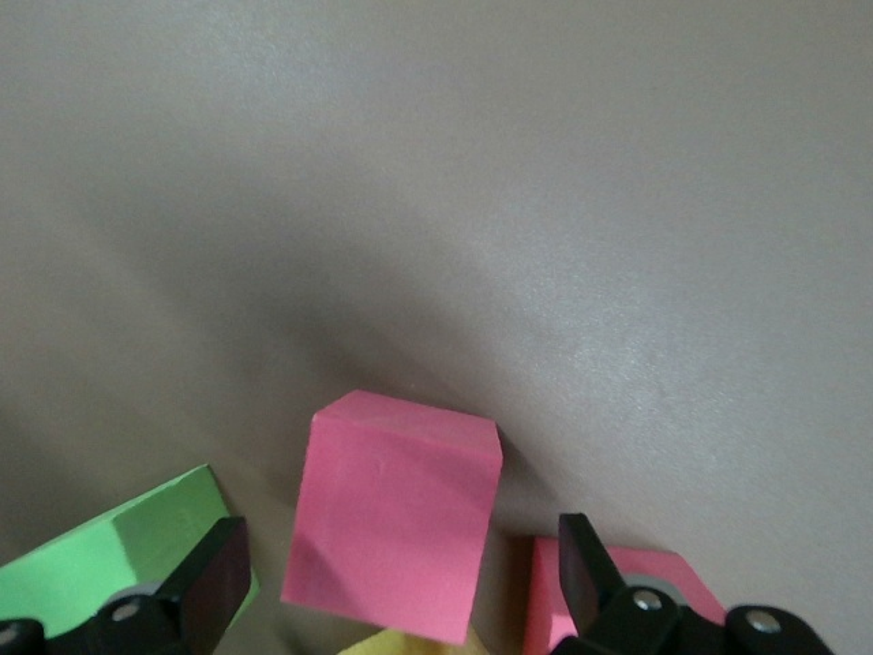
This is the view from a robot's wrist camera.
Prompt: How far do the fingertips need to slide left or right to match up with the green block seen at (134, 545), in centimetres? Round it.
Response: 9 cm left

